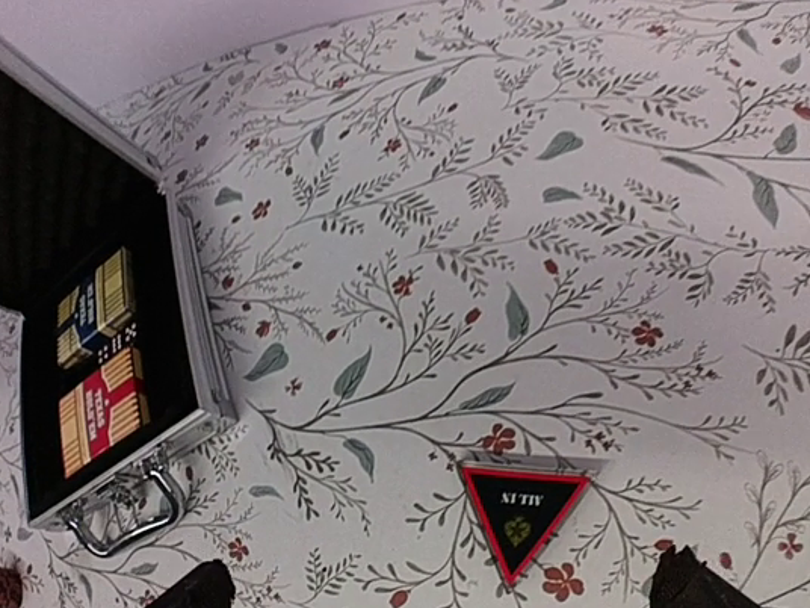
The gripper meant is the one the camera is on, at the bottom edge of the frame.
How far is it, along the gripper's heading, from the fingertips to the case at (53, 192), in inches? ~10.3 inches
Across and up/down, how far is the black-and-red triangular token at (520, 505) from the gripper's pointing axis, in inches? right 1.4 inches, down 3.1 inches
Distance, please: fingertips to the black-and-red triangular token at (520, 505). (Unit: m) ~0.136 meters
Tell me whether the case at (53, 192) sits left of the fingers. yes
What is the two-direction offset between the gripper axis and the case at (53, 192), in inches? left 11.5 inches, up 2.0 inches
